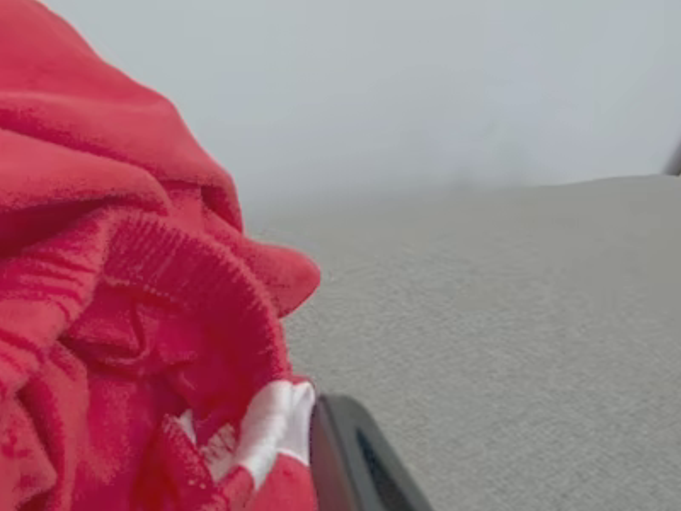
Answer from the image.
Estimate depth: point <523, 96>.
83.8cm

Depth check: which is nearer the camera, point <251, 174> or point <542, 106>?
point <251, 174>

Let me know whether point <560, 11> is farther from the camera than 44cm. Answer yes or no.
yes

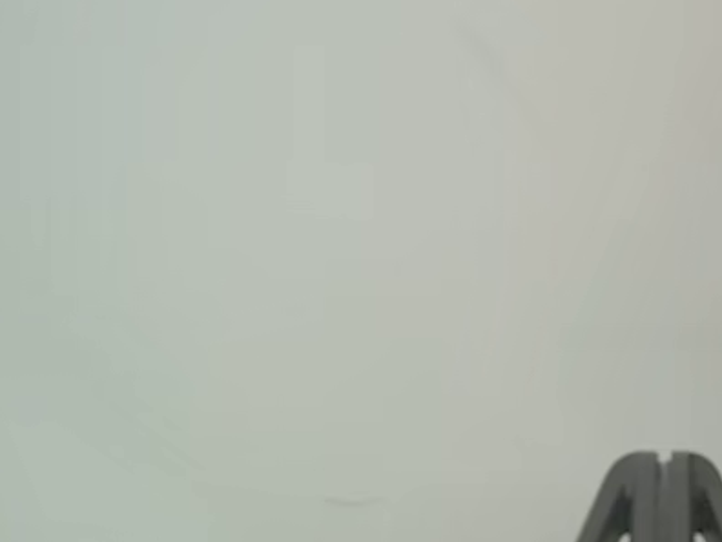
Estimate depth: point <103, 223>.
63.9cm

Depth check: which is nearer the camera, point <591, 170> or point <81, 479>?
point <591, 170>

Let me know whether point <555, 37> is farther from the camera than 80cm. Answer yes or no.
no

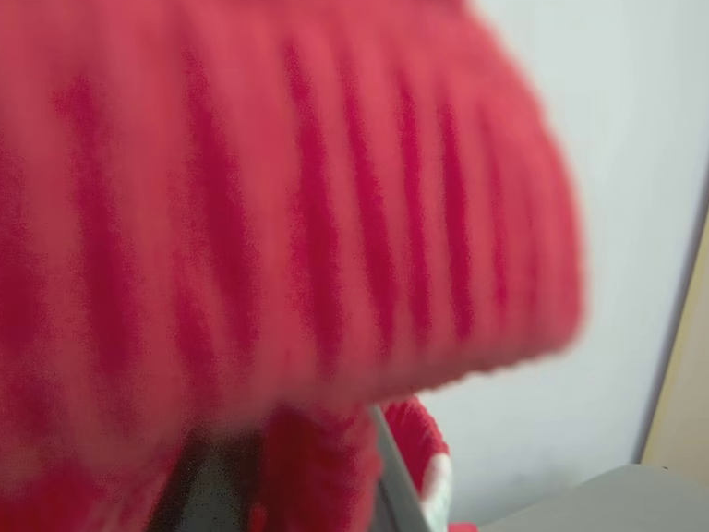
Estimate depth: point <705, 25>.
66.8cm

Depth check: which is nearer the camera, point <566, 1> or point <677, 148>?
point <566, 1>

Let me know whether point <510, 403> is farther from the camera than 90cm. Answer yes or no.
no

